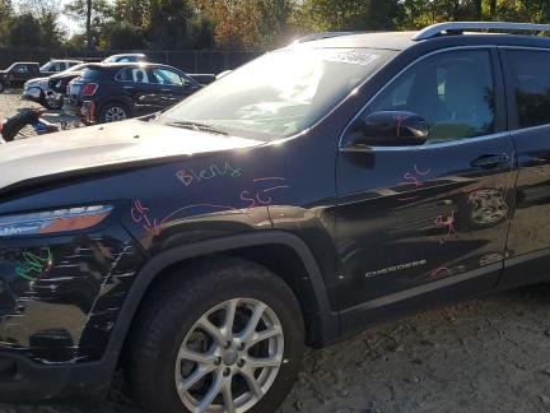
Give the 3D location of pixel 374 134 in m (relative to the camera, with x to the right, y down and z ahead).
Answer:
(0.46, -0.33, 3.06)

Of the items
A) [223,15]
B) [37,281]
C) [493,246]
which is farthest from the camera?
[223,15]

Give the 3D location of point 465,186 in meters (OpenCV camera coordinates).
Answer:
(0.99, -0.10, 3.43)

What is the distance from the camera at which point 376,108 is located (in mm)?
3228

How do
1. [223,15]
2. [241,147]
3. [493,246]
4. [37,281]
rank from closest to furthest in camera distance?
1. [37,281]
2. [241,147]
3. [493,246]
4. [223,15]

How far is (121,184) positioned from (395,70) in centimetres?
150

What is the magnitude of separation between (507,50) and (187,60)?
40414mm

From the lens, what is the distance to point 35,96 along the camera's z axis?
2154 centimetres

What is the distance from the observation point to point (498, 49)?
3780 mm

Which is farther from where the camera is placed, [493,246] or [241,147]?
[493,246]

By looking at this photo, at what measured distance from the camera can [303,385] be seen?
11.3ft

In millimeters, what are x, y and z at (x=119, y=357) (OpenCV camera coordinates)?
(-630, 610, 2708)

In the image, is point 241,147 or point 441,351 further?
point 441,351

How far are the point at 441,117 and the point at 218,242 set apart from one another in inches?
58.5

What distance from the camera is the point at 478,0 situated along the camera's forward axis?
1347 inches

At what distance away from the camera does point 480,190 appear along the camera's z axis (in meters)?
3.49

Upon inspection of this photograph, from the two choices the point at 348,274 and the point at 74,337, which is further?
the point at 348,274

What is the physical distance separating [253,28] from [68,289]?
49.5 m

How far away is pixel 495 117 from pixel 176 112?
6.04 feet

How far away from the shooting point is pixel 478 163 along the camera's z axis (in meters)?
3.49

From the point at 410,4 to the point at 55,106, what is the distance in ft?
81.5

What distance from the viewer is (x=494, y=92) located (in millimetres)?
3699

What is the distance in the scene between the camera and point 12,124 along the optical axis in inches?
233
